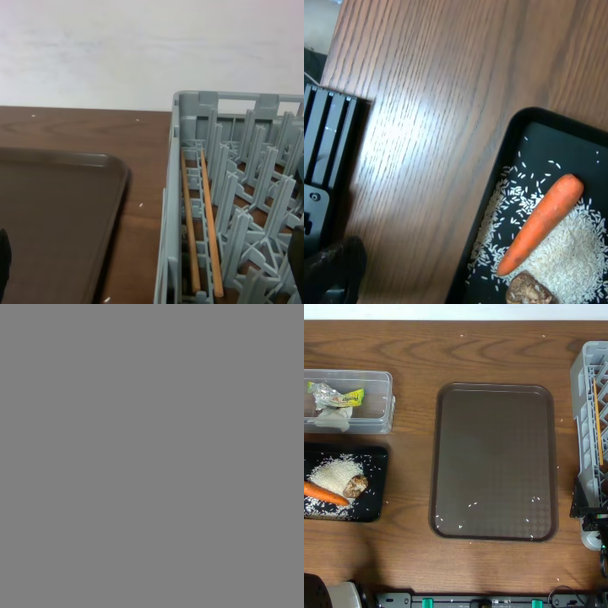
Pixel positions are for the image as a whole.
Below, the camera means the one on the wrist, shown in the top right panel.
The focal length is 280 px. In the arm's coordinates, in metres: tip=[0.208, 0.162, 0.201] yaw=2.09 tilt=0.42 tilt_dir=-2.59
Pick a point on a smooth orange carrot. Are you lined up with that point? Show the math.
Smooth orange carrot: pixel (541, 224)
Going straight down, the gripper lands at: (495, 177)
Error right in the image ≈ 0.048 m
Error up in the image ≈ -0.046 m
Image right, in the arm's axes = (cos(yaw), sin(yaw)) = (cos(2.09), sin(2.09)) = (-0.496, 0.868)
Image up, in the arm's axes = (-sin(yaw), cos(yaw)) = (-0.868, -0.496)
Move = error right × image right + error up × image up = 0.048 × (-0.496, 0.868) + (-0.046) × (-0.868, -0.496) = (0.016, 0.064) m
Goal = tip + move = (0.208, 0.162) + (0.016, 0.064) = (0.224, 0.226) m
Length of the move = √(0.016² + 0.064²) = 0.066 m
Lined up (within 0.02 m)? 0.066 ≥ 0.02, so no
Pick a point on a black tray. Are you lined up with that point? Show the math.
Black tray: pixel (603, 140)
Going straight down, the gripper lands at: (495, 177)
Error right in the image ≈ 0.112 m
Error up in the image ≈ 0.041 m
Image right, in the arm's axes = (cos(yaw), sin(yaw)) = (cos(2.09), sin(2.09)) = (-0.496, 0.868)
Image up, in the arm's axes = (-sin(yaw), cos(yaw)) = (-0.868, -0.496)
Move = error right × image right + error up × image up = 0.112 × (-0.496, 0.868) + 0.041 × (-0.868, -0.496) = (-0.091, 0.077) m
Goal = tip + move = (0.208, 0.162) + (-0.091, 0.077) = (0.117, 0.239) m
Length of the move = √((-0.091)² + 0.077²) = 0.119 m
Lined up (within 0.02 m)? 0.119 ≥ 0.02, so no
